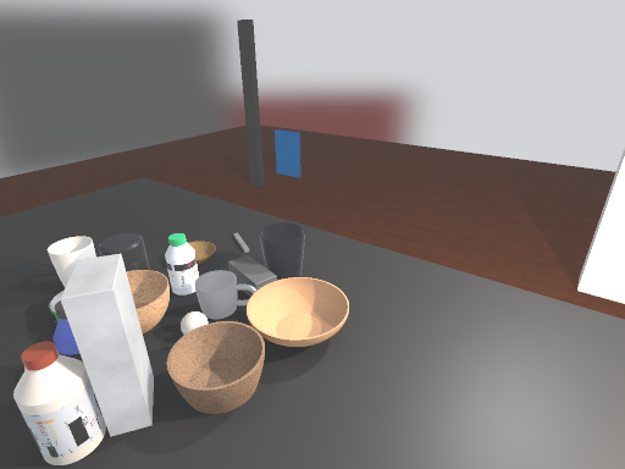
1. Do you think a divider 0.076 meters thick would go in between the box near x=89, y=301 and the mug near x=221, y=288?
yes
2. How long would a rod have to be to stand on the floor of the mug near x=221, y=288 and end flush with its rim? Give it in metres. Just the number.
0.052
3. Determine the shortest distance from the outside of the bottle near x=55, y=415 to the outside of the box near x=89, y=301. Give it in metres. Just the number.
0.007
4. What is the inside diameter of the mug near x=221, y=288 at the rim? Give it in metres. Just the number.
0.063
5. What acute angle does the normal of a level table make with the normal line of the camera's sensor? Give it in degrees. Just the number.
64
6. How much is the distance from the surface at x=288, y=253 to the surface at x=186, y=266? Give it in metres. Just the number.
0.192
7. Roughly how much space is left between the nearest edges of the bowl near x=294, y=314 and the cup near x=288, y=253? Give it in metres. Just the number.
0.056
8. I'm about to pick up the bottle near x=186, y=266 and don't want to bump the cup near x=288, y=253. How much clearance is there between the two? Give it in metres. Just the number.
0.126
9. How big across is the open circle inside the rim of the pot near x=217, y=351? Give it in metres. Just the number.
0.120
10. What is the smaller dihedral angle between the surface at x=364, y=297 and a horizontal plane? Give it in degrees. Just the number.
0
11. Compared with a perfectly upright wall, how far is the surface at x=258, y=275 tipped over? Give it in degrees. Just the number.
89
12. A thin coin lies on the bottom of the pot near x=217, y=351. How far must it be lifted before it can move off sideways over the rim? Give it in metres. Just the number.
0.055
